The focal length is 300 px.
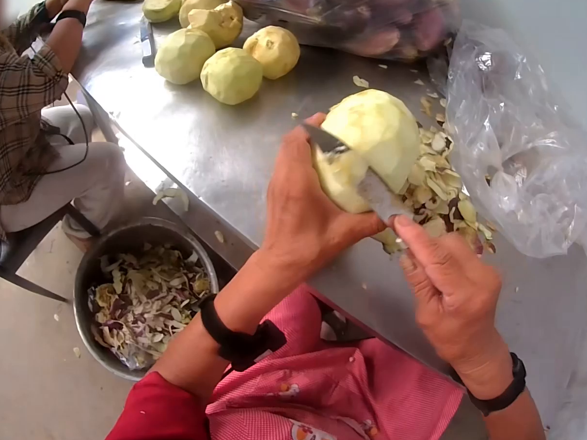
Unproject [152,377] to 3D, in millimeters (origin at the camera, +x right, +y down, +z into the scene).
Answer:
(-148, 162, 253)

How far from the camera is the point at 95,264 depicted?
962 millimetres

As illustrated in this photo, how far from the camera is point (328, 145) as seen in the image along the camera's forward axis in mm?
209

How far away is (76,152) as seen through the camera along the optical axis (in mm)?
606

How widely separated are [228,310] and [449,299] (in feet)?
0.614

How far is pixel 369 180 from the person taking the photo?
213 millimetres

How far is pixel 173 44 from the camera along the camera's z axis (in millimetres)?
355

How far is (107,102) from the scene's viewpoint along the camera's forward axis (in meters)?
0.397

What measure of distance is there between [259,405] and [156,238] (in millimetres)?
950

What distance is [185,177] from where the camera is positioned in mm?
346

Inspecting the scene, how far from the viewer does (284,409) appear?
0.359 m

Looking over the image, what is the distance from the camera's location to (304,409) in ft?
1.227

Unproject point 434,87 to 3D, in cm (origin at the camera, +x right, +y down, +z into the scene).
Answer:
(26.5, -25.1, 47.9)

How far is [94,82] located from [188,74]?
0.730 feet

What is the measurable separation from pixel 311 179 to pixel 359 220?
5.4 cm

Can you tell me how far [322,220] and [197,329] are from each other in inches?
6.43

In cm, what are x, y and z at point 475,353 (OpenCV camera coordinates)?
(14.1, 10.9, 18.7)

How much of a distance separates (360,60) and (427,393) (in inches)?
25.01
